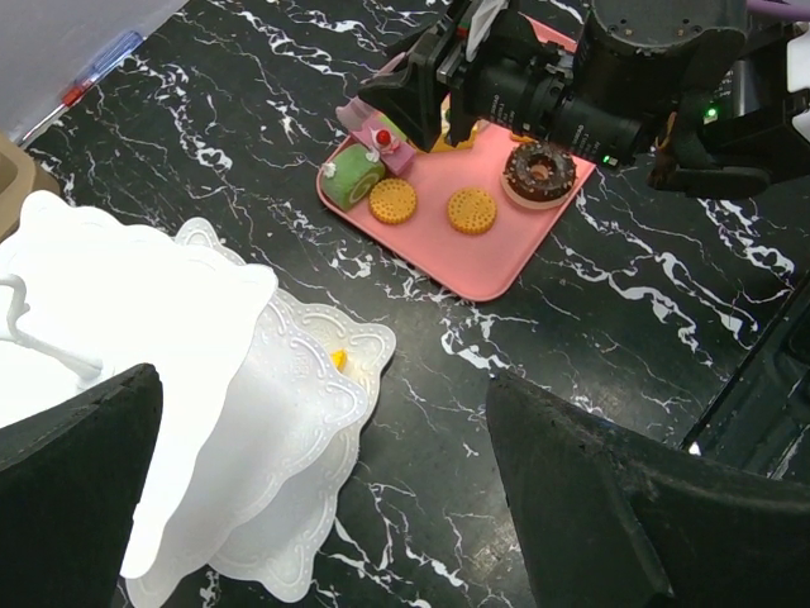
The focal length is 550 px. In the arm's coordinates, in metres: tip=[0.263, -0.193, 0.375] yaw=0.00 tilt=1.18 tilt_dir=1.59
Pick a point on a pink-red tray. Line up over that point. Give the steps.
Pink-red tray: pixel (476, 265)
Where the gripper would land: (349, 445)
Error right in the picture ≈ 0.123 m
Error up in the picture ≈ 0.168 m
Picture right, in the arm's axes = (cos(yaw), sin(yaw)) = (cos(0.00), sin(0.00)) = (1.000, 0.000)
Picture up, in the arm's axes = (-sin(yaw), cos(yaw)) = (0.000, 1.000)
Move = error right × picture right + error up × picture up = 0.123 × (1.000, 0.000) + 0.168 × (0.000, 1.000) = (0.123, 0.168) m
Goal = tip + move = (0.263, -0.193) + (0.123, 0.168) = (0.386, -0.025) m
Length of the move = √(0.123² + 0.168²) = 0.208 m
Lined up before the move (within 0.02 m)? 0.208 ≥ 0.02, so no
